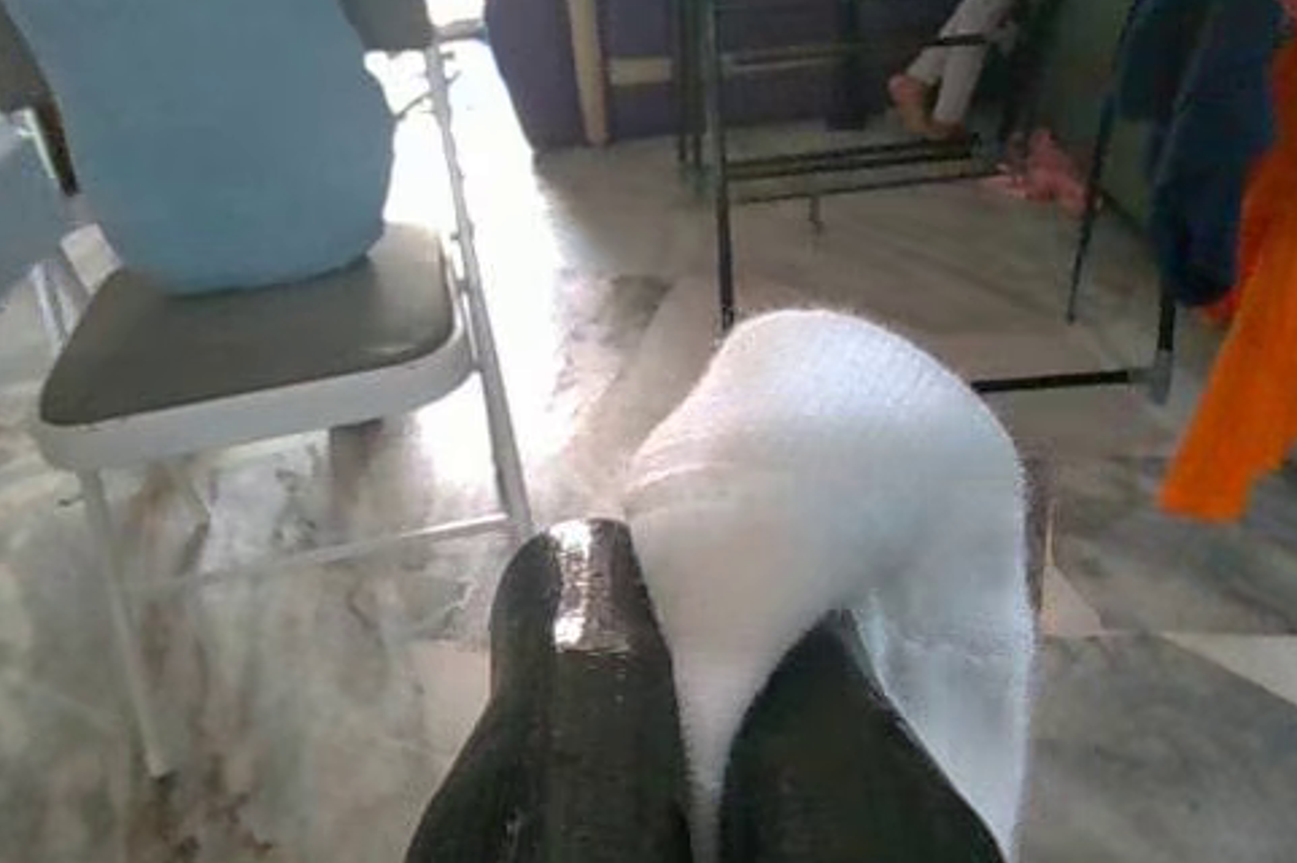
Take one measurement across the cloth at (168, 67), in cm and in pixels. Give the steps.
Physical span ≈ 25.4 cm
Endpoints: (60, 101), (343, 14)
Span in pixels = √((343 - 60)² + (101 - 14)²) = 296 px
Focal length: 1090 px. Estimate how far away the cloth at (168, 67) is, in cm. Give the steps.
Distance = focal length × physical span / span in pixels = 1090 × 25.4 / 296 = 93.5 cm
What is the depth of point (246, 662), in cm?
117.0
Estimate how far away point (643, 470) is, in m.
0.081
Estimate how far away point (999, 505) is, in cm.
8.6
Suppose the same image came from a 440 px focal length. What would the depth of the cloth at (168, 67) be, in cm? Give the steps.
Distance = focal length × physical span / span in pixels = 440 × 25.4 / 296 = 37.8 cm
